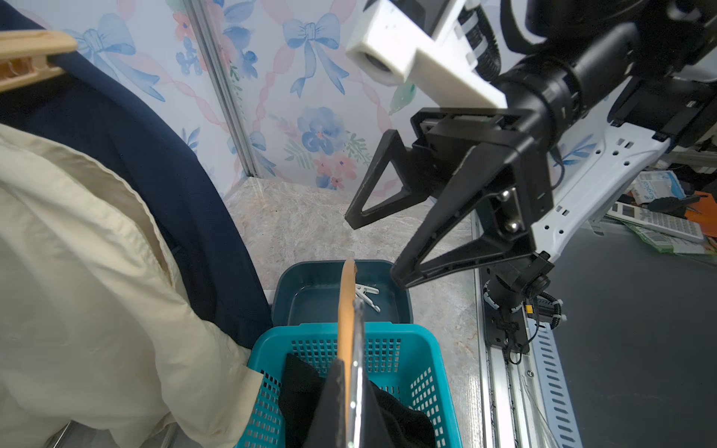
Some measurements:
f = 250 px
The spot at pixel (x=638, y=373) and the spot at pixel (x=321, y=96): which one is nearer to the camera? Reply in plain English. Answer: The nearer one is the spot at pixel (x=638, y=373).
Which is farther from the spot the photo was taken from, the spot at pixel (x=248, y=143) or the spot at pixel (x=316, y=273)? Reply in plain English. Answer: The spot at pixel (x=248, y=143), it's more distant.
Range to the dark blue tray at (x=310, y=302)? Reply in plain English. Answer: Around 51.4 centimeters.
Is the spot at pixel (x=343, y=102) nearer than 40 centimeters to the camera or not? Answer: no
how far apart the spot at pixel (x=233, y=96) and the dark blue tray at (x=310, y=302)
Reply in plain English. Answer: ~60.2 centimeters
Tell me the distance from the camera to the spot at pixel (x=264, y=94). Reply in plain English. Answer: The camera is 70.0 centimeters from the spot at pixel (x=264, y=94).
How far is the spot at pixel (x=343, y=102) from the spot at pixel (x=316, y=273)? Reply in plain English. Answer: About 42.2 centimeters.
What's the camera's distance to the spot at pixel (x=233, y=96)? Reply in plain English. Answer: Somewhere near 72.6 centimeters.
